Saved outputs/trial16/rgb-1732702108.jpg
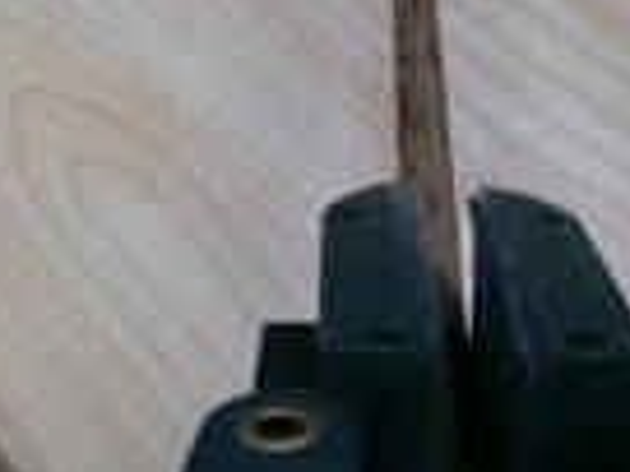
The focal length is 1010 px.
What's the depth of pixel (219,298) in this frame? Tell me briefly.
About 0.166 m from the camera.

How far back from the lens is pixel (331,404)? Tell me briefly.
Somewhere near 0.076 m.

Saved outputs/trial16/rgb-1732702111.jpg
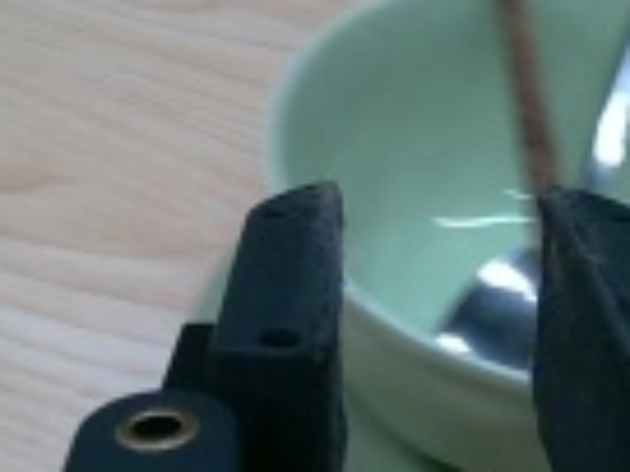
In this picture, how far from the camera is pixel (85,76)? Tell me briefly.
Close to 0.323 m.

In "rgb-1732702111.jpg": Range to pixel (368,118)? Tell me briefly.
It's 0.222 m away.

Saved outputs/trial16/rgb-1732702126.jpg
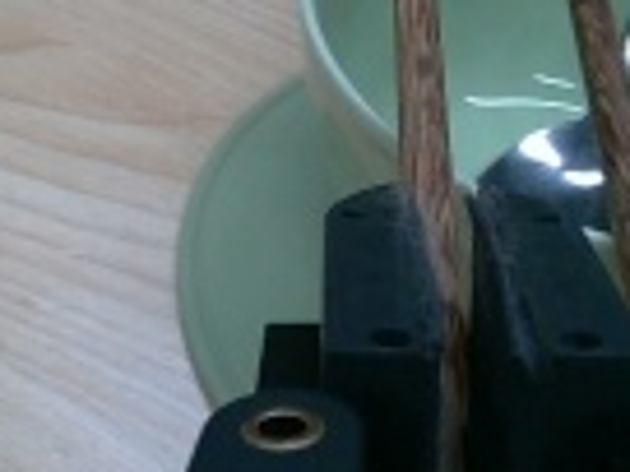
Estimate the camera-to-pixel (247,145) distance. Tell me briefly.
Its depth is about 0.241 m.

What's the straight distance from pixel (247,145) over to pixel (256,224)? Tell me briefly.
Approximately 0.025 m.

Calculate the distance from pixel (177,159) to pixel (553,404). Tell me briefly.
Close to 0.179 m.

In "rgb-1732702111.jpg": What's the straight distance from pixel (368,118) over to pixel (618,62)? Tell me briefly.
Somewhere around 0.057 m.

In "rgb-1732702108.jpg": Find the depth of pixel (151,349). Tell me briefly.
I'd say 0.160 m.

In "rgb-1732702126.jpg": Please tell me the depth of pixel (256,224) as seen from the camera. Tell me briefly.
About 0.225 m from the camera.

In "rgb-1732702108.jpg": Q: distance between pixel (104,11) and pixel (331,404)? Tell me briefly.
About 0.151 m apart.

